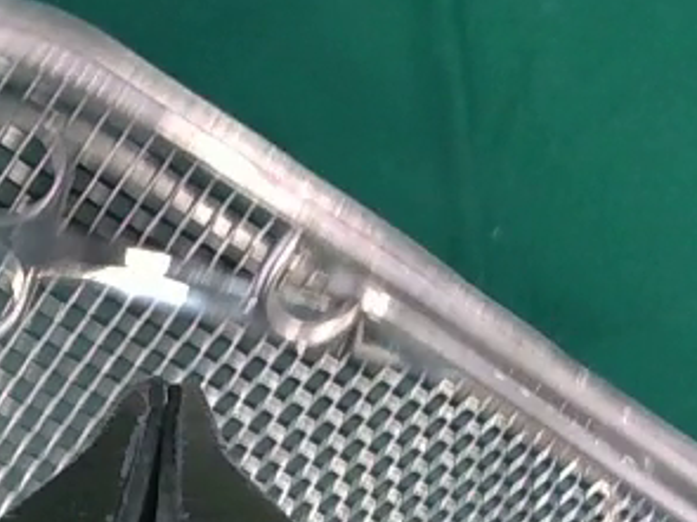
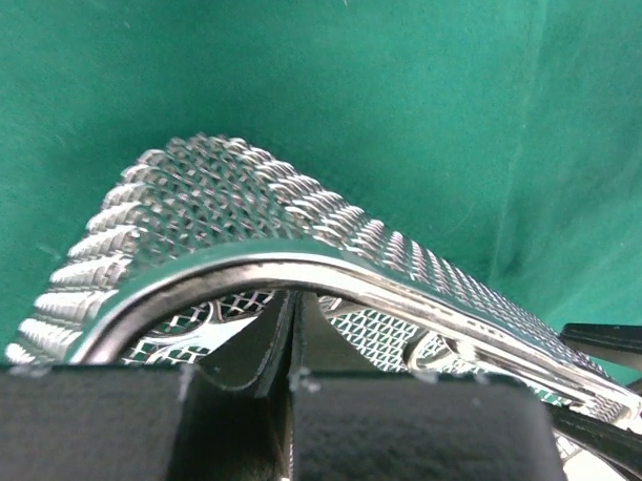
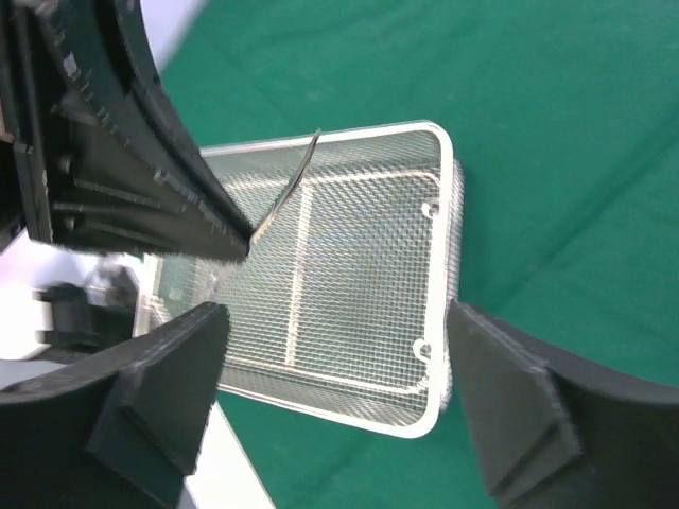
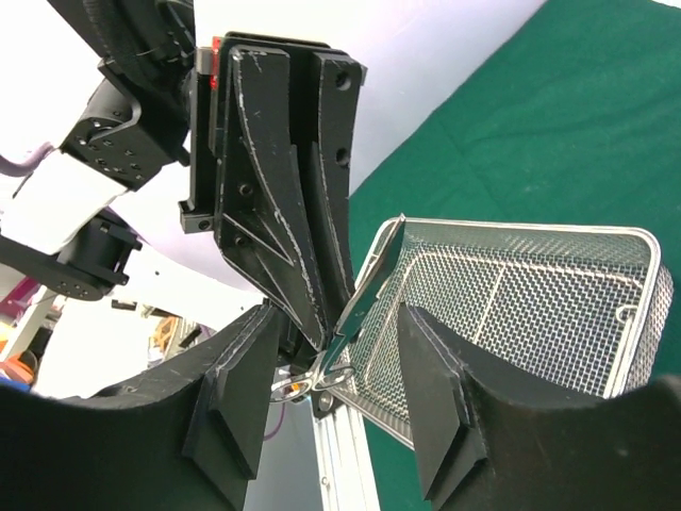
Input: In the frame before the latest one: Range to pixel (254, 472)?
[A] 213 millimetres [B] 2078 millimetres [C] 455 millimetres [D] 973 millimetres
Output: [C] 455 millimetres
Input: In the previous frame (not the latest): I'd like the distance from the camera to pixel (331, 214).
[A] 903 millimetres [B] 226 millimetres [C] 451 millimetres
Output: [C] 451 millimetres
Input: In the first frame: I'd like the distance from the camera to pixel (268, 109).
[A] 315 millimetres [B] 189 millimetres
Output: [B] 189 millimetres
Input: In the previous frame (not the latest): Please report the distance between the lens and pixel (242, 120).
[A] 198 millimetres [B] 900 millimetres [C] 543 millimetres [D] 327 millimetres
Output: [C] 543 millimetres
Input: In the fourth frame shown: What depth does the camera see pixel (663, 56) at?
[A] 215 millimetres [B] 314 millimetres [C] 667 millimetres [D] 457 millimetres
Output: [D] 457 millimetres
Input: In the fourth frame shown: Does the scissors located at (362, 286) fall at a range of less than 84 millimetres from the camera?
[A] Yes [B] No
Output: [B] No
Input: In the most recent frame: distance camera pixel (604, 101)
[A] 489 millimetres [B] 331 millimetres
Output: [A] 489 millimetres
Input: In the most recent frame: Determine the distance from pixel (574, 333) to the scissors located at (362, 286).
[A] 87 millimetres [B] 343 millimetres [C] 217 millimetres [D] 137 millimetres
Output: [B] 343 millimetres
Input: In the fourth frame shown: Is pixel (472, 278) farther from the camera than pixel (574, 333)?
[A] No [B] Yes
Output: [B] Yes
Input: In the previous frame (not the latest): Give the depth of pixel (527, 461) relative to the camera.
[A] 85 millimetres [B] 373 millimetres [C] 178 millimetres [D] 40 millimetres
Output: [A] 85 millimetres
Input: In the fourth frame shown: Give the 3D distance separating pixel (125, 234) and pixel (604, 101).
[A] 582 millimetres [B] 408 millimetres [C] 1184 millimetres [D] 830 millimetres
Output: [A] 582 millimetres
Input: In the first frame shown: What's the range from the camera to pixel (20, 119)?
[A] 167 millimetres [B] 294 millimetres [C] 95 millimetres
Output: [A] 167 millimetres
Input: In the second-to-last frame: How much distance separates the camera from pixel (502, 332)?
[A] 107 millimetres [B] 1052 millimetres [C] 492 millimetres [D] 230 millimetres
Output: [A] 107 millimetres
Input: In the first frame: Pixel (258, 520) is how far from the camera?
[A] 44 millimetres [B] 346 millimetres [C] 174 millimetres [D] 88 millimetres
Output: [D] 88 millimetres
